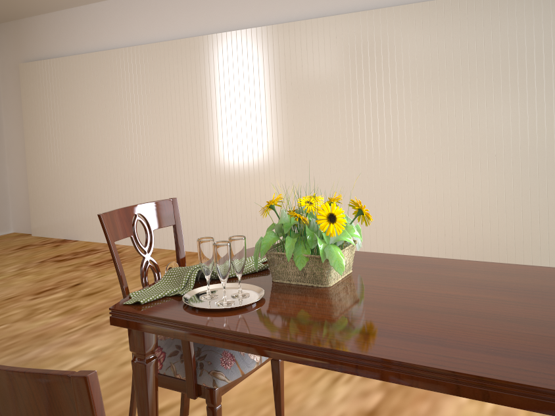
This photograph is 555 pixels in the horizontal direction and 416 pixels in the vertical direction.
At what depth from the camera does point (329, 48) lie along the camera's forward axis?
4394 mm

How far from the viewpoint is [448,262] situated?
1684mm

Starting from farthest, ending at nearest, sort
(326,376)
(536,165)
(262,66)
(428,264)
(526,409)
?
(262,66)
(536,165)
(326,376)
(428,264)
(526,409)

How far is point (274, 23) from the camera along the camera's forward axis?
4.67 m

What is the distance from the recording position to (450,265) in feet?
5.41

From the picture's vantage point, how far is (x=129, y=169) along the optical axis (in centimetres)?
566

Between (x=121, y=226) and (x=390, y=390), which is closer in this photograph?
(x=121, y=226)

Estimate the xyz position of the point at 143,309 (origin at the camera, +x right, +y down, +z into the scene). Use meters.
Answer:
(-0.32, 0.24, 1.39)

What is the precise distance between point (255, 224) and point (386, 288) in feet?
11.7

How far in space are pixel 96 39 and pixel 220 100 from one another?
5.62ft

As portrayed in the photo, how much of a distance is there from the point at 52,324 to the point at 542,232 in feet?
10.4

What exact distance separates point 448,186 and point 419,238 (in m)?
0.45

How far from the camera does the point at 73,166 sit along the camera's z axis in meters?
6.06

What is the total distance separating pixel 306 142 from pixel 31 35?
3.64 meters

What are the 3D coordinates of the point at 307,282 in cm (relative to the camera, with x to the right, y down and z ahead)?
(8, 19, 154)

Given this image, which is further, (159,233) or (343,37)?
(159,233)

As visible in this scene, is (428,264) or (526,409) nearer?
(526,409)

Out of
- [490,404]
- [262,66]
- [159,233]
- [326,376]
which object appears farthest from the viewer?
[159,233]

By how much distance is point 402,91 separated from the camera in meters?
4.16

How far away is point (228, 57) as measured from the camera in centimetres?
487

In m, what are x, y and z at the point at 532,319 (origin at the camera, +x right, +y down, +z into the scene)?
(0.51, 0.22, 1.22)

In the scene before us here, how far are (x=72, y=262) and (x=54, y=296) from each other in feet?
3.38

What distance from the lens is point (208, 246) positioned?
142 cm
